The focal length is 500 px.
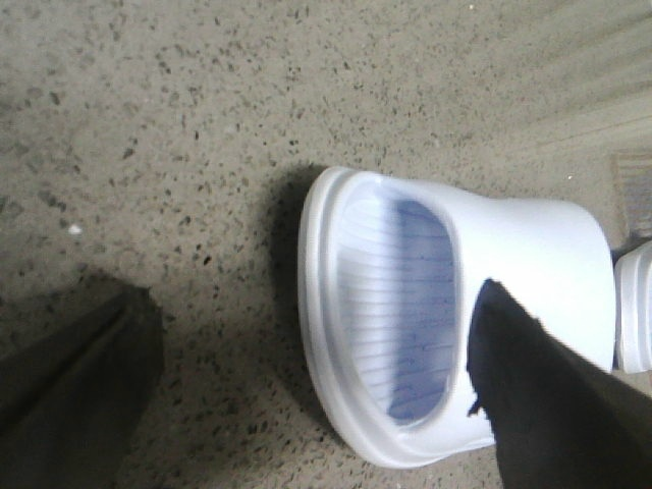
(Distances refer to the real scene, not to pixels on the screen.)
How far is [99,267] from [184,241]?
2.4cm

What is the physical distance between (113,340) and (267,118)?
101mm

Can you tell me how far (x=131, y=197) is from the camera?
0.132 m

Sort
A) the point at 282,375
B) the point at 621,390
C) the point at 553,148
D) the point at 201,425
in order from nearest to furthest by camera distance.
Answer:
1. the point at 621,390
2. the point at 201,425
3. the point at 282,375
4. the point at 553,148

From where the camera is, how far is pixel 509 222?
0.575 ft

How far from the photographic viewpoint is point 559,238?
7.28 inches

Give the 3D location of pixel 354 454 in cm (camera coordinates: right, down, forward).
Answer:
(0.9, 8.0, 17.3)

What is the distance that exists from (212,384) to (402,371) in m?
0.061

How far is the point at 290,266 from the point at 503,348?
0.276 feet

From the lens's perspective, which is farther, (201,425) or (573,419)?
(201,425)

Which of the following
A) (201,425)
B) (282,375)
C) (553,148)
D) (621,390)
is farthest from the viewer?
(553,148)

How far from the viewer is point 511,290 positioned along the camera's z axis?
16.8 centimetres

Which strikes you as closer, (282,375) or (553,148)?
(282,375)

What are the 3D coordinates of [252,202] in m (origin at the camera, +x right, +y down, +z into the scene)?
(-0.024, -0.006, 0.159)

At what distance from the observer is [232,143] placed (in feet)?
0.515

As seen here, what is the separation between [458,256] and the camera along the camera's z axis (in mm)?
160

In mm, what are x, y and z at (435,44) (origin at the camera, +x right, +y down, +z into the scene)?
(55, -89, 252)

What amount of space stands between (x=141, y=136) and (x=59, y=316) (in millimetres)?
51

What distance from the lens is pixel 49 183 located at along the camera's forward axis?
119 mm

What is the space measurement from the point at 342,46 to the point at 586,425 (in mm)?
166

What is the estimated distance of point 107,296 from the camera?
0.407 feet

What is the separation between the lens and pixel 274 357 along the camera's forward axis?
0.510ft

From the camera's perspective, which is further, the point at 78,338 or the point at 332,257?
the point at 332,257
